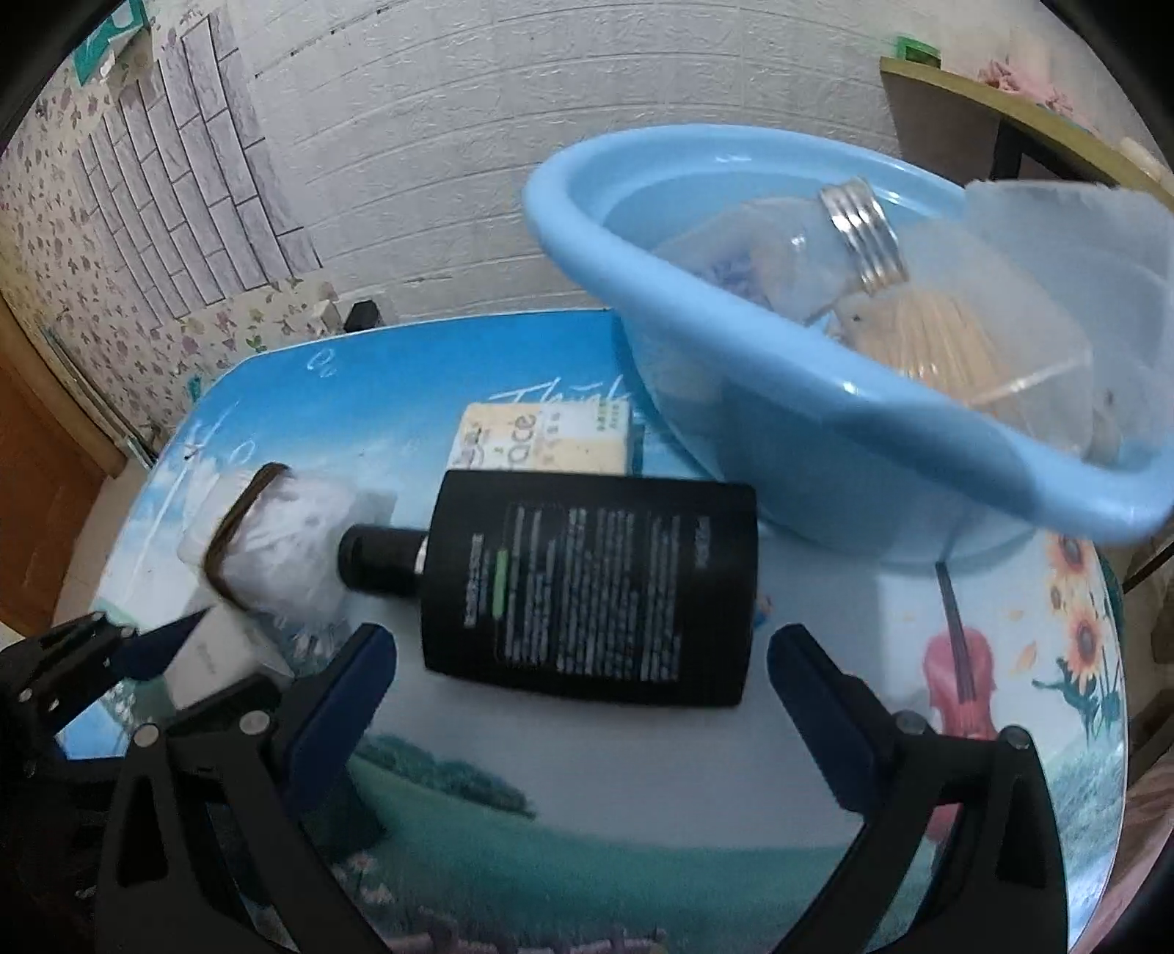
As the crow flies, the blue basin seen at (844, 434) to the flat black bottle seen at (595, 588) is seven centimetres.
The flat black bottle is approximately six centimetres in width.
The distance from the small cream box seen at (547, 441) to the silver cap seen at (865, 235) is eleven centimetres.
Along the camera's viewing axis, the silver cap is eight centimetres out.
